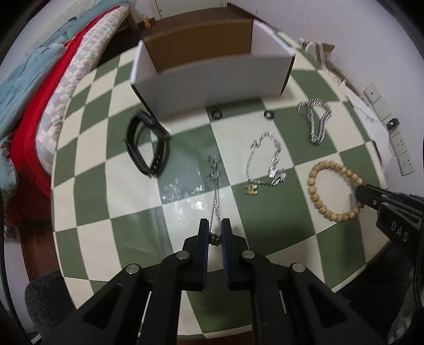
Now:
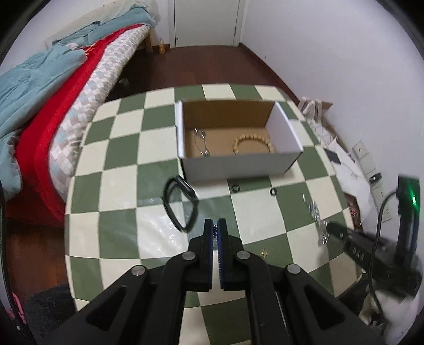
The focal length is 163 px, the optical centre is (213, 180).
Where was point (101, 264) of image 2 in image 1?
[79, 233]
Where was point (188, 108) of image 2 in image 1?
[153, 46]
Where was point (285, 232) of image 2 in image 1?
[293, 166]
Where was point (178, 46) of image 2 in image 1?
[164, 17]
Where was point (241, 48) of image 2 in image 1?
[230, 8]
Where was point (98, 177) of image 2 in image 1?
[75, 143]
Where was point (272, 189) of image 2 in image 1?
[267, 111]
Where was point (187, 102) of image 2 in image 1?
[149, 41]
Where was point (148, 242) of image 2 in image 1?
[116, 197]
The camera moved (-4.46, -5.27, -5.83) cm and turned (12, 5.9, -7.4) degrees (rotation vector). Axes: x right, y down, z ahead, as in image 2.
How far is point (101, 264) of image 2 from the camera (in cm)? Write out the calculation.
In image 1: (79, 233)
Lens distortion: too large to triangulate
Estimated depth ≈ 18.8 cm
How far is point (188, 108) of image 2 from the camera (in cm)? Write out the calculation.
In image 1: (153, 46)
Lens distortion: too large to triangulate
Estimated depth ≈ 26.5 cm
